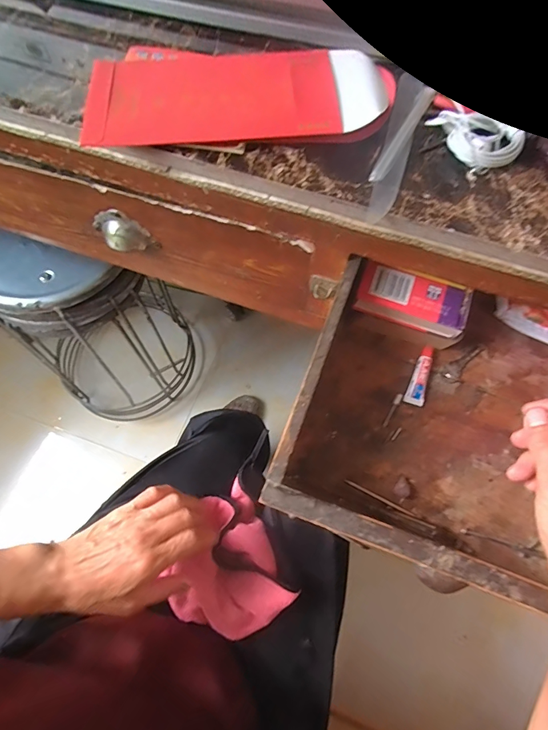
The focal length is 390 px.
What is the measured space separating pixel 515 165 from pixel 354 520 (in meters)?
0.271

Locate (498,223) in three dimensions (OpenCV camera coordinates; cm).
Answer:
(13.8, -8.7, 24.0)

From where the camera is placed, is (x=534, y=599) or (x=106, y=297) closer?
(x=534, y=599)

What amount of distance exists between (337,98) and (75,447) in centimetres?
123.0

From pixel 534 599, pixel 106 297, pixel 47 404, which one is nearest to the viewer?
pixel 534 599

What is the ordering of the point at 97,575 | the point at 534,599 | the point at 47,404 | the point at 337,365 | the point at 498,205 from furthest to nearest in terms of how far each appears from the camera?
the point at 47,404, the point at 337,365, the point at 97,575, the point at 534,599, the point at 498,205

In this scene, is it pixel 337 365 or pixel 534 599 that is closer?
pixel 534 599

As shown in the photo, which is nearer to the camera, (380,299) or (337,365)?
(380,299)

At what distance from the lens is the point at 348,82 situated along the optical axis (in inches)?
10.44

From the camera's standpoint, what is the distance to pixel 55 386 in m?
1.160

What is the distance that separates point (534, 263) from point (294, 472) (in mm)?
267

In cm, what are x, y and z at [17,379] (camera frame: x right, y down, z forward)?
(-73.5, 4.2, 111.7)

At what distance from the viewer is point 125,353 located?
42.24 inches

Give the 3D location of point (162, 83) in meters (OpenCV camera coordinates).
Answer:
(-0.079, -0.200, 0.276)

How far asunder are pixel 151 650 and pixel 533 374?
0.455 meters

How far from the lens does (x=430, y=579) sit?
323 mm

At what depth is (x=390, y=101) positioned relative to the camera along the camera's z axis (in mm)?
263

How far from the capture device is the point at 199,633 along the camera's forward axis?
0.422 meters

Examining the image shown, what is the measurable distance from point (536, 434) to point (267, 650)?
37.5cm

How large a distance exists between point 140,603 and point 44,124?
1.288ft

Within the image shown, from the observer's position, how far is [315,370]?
1.064 ft

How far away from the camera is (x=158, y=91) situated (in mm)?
272

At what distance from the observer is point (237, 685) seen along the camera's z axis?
0.394 metres
